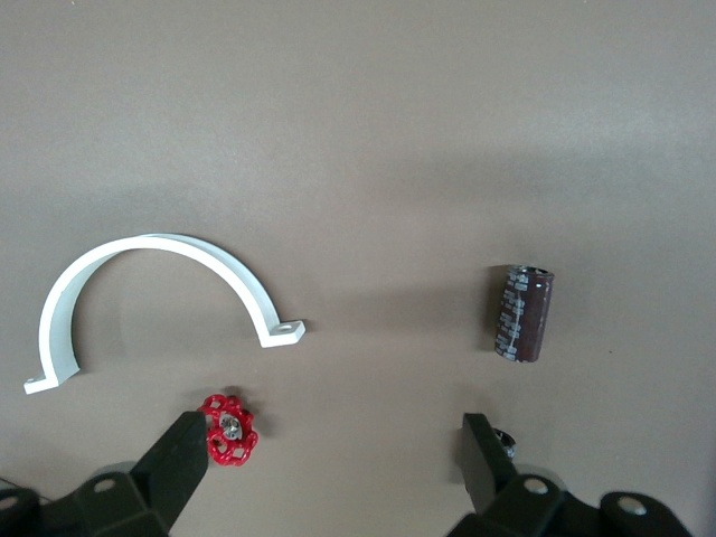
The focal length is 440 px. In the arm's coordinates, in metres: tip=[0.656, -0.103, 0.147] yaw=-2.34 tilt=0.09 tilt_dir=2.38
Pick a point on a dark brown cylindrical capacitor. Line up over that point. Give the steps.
Dark brown cylindrical capacitor: at (528, 285)
Where the gripper would land: (347, 320)
Error right in the image ≈ 0.119 m
Error up in the image ≈ 0.029 m
Image right, in the arm's axes = (cos(yaw), sin(yaw)) = (cos(-2.34), sin(-2.34)) = (-0.696, -0.718)
Image up, in the arm's axes = (-sin(yaw), cos(yaw)) = (0.718, -0.696)
Move = error right × image right + error up × image up = 0.119 × (-0.696, -0.718) + 0.029 × (0.718, -0.696) = (-0.062, -0.106) m
New position = tip + move = (0.656, -0.103) + (-0.062, -0.106) = (0.594, -0.209) m
Distance to move = √((-0.062)² + (-0.106)²) = 0.123 m
Lined up to begin with (within 0.02 m)? 0.123 ≥ 0.02, so no
